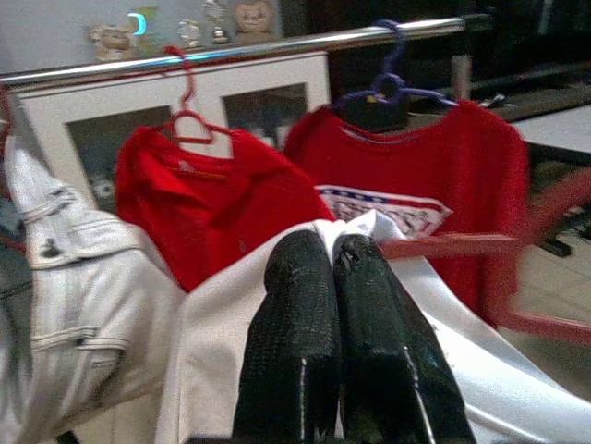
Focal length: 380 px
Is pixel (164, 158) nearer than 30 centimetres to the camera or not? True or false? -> false
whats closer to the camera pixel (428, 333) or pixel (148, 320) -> pixel (428, 333)
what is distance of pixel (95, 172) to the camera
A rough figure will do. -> 95 centimetres
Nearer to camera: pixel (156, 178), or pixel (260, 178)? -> pixel (260, 178)
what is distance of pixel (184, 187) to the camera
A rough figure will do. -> 52 centimetres
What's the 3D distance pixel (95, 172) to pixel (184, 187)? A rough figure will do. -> 57 centimetres
